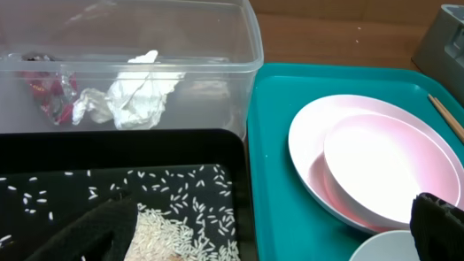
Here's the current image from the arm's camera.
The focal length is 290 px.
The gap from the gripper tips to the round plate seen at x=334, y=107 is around 10.9 inches.
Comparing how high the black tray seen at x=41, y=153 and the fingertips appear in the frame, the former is higher.
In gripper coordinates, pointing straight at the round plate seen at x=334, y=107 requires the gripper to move down.
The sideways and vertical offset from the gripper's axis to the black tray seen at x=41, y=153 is 7.9 inches to the left and 2.9 inches down.
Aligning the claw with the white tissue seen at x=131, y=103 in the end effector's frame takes 5.1 inches to the left and 1.6 inches down.
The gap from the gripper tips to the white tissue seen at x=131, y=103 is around 8.2 inches.
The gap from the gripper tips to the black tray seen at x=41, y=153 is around 9.8 inches.
